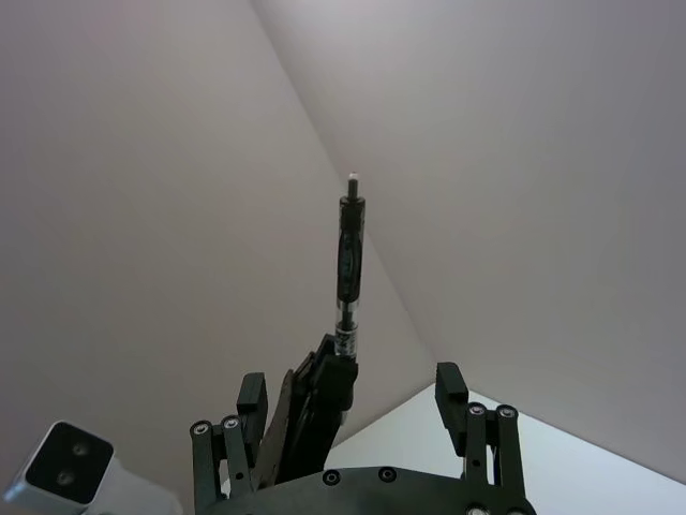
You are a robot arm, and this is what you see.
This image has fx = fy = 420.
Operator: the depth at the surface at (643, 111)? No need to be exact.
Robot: 28 cm
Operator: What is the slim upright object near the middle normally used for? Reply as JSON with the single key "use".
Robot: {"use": "writing"}
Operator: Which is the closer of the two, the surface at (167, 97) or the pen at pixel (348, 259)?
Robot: The pen at pixel (348, 259)
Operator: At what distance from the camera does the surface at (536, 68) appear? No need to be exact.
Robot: 33 cm
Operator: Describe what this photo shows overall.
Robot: A pen with a dark grip and clear sections stands upright, held at its lower end by a black gripper. Two more black gripper fingers rise from the bottom edge, and part of a white device with a black panel shows at the lower left. Plain pale surfaces meeting at angles fill the background.
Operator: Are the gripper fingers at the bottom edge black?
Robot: Yes, the gripper fingers at the bottom edge are black.
